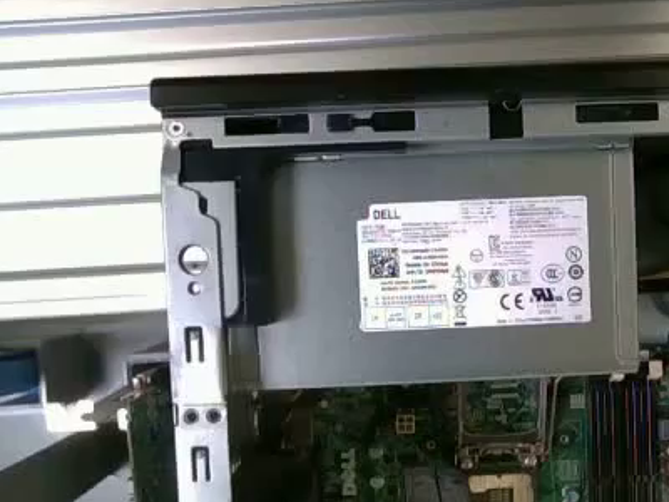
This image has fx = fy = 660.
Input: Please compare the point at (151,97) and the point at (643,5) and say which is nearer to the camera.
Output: the point at (151,97)
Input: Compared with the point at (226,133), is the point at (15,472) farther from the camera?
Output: yes
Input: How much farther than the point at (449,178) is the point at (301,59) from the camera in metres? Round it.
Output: 0.16 m
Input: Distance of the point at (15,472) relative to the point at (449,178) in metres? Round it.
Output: 0.22 m
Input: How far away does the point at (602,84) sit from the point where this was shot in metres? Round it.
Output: 0.21 m
